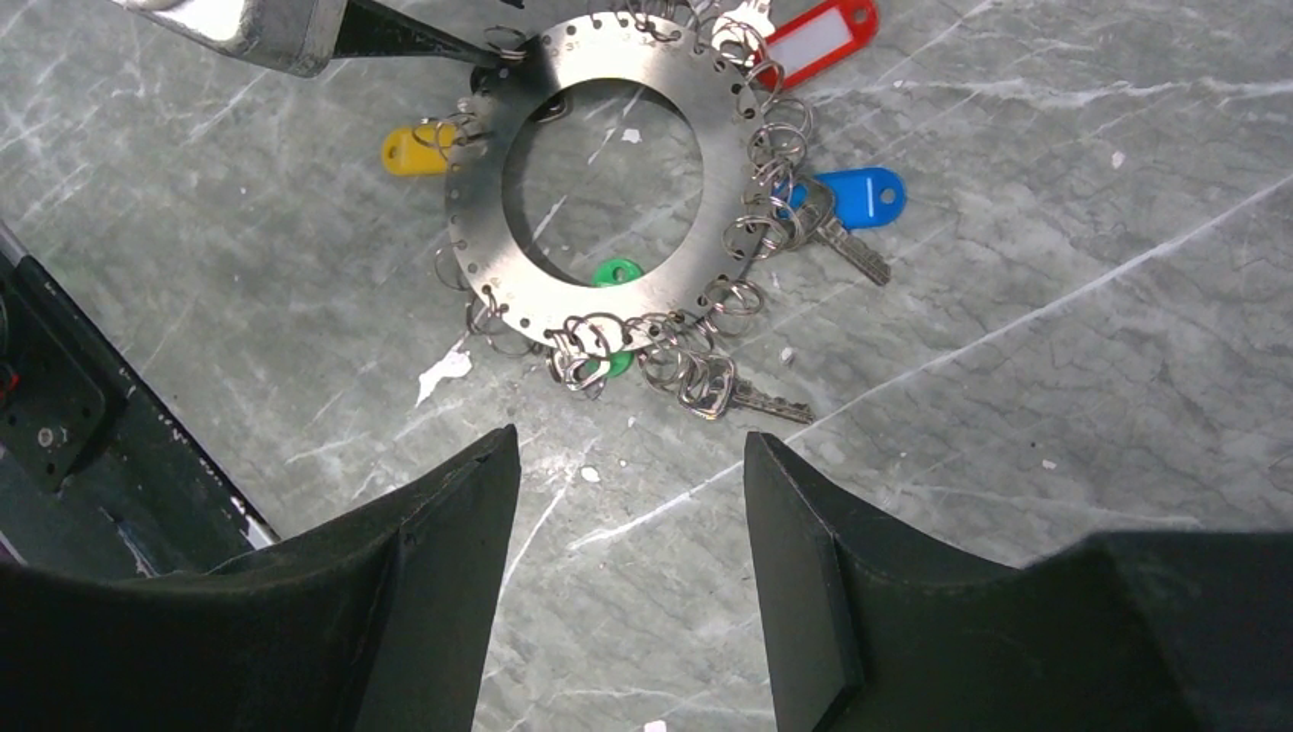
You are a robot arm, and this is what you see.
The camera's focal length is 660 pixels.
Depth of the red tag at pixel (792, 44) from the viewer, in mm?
257 mm
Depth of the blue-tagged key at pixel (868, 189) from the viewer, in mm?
244 mm
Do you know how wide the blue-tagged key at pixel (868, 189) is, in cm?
2.5 cm
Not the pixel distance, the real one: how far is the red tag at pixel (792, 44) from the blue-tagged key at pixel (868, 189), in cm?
6.6 cm
